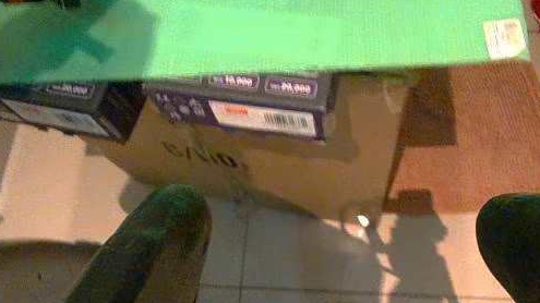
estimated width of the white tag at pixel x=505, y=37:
2.4 cm
